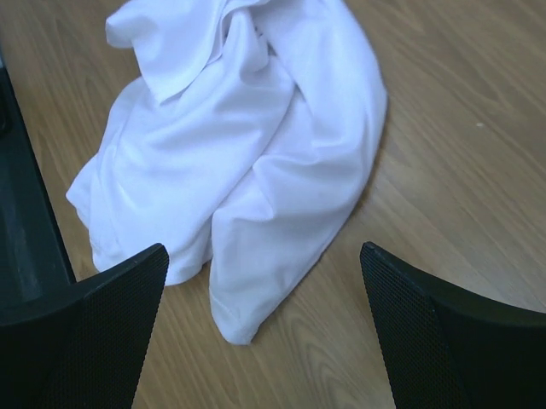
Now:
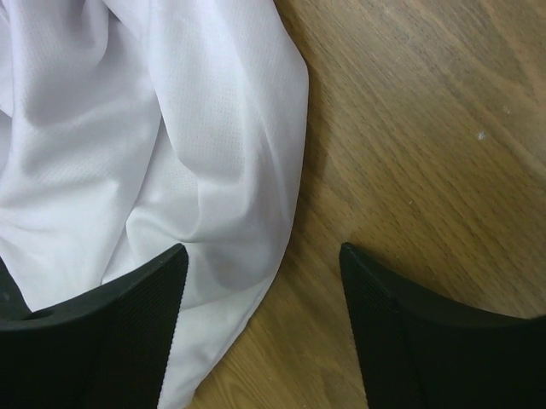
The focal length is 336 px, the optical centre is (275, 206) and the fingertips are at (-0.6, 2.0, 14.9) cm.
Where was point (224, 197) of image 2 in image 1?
[334, 146]
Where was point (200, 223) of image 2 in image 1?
[319, 157]
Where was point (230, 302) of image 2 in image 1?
[312, 234]
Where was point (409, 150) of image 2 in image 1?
[441, 132]
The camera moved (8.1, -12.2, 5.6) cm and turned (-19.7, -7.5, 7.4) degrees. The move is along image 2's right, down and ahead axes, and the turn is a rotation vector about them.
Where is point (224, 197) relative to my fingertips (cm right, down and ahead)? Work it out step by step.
Same point in image 1: (334, 146)
Lens distortion: small
Without the rotation = (334, 146) rotated by (19.7, 7.5, -7.4) degrees = (375, -3)
Parallax in y = -3 - 197 = -200 px
Pixels from centre = -3 - 206 = -209 px
Depth = (focal length * move down - pixels from centre * move ahead) / parallax = (336 * (-12.2) - (-209) * 5.6) / (-200) = (-4099.2 - (-1170.4)) / (-200) = -2928.8 / (-200) = 14.6 cm
Right of the camera = (x - centre x) * depth / focal length = (224 - 275) * 14.6 / 336 = -2.2 cm
Down from the camera = (y - centre y) * depth / focal length = (197 - 206) * 14.6 / 336 = -0.4 cm
Offset = (right, down, depth) - fingertips = (-2.2, -0.4, 14.6) - (-0.6, 2.0, 14.9) = (-1.6, -2.4, -0.3) cm
Would closing now pinch that exact spot? no
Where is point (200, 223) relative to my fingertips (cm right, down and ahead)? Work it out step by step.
Same point in image 1: (319, 157)
Lens distortion: small
Without the rotation = (319, 157) rotated by (19.7, 7.5, -7.4) degrees = (358, 15)
Parallax in y = 15 - 223 = -208 px
Pixels from centre = 15 - 206 = -191 px
Depth = (focal length * move down - pixels from centre * move ahead) / parallax = (336 * (-12.2) - (-191) * 5.6) / (-208) = (-4099.2 - (-1069.6)) / (-208) = -3029.6 / (-208) = 14.6 cm
Right of the camera = (x - centre x) * depth / focal length = (200 - 275) * 14.6 / 336 = -3.3 cm
Down from the camera = (y - centre y) * depth / focal length = (223 - 206) * 14.6 / 336 = 0.7 cm
Offset = (right, down, depth) - fingertips = (-3.3, 0.7, 14.6) - (-0.6, 2.0, 14.9) = (-2.7, -1.3, -0.3) cm
Would closing now pinch that exact spot? maybe
